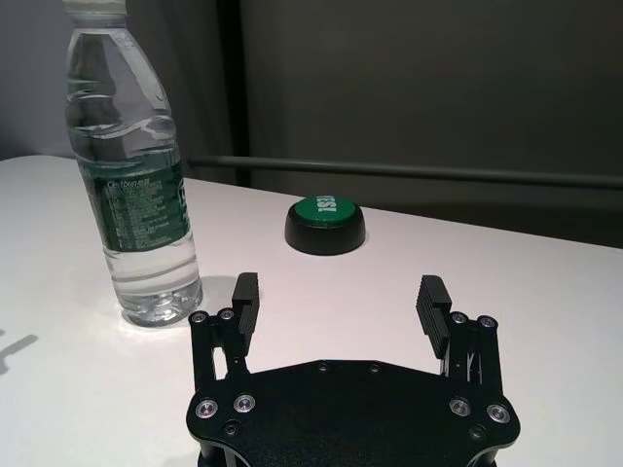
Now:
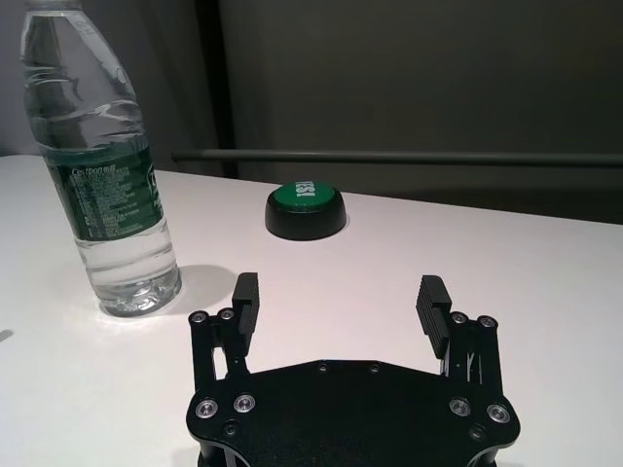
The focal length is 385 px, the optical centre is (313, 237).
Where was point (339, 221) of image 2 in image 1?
[358, 237]
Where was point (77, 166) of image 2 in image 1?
[113, 179]
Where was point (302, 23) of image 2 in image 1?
[322, 36]
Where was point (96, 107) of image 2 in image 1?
[135, 122]
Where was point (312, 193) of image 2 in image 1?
[334, 208]
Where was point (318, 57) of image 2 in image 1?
[337, 70]
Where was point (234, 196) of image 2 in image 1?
[252, 206]
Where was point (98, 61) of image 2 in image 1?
[139, 77]
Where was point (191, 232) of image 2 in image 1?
[210, 241]
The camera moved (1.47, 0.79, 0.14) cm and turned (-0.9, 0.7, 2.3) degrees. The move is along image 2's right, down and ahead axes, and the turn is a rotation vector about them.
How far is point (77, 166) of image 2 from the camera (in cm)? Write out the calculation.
Match in image 1: (113, 179)
Lens distortion: small
Without the rotation = (113, 179) rotated by (0.9, -0.7, -2.3) degrees = (104, 181)
Parallax in x = 104 - 77 = 27 px
Pixels from centre = 104 - 313 = -209 px
Depth = (focal length * move right - pixels from centre * move ahead) / parallax = (385 * 1.47 - (-209) * 0.14) / 27 = (565.95 - (-29.26)) / 27 = 595.21 / 27 = 22.0 cm
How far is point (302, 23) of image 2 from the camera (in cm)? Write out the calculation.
Match in image 1: (322, 36)
Lens distortion: small
Without the rotation = (322, 36) rotated by (0.9, -0.7, -2.3) degrees = (309, 28)
Parallax in x = 309 - 302 = 7 px, too small to triangulate
Depth ≈ 75.8 cm
